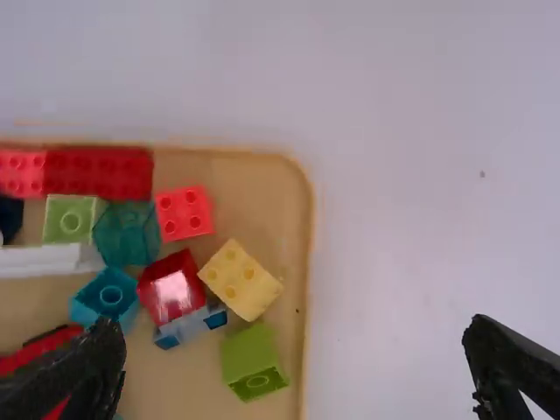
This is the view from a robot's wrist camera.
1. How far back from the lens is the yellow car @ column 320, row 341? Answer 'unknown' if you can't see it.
unknown
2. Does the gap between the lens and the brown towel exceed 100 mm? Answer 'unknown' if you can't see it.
unknown
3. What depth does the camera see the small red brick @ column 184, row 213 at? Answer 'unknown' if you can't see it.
220 mm
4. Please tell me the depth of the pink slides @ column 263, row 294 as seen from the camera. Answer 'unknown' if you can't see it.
unknown
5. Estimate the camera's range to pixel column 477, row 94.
242 mm
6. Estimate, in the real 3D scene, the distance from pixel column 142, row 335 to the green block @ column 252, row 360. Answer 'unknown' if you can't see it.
84 mm
